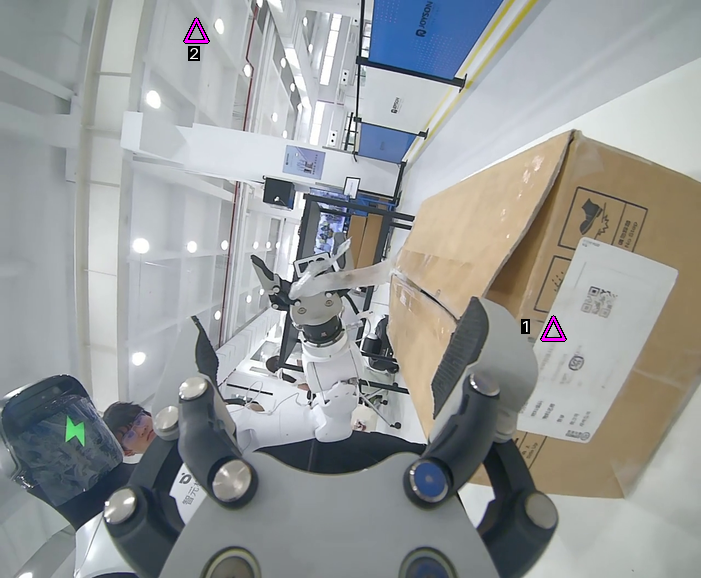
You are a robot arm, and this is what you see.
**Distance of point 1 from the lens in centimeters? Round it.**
16 centimeters

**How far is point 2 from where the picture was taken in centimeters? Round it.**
386 centimeters

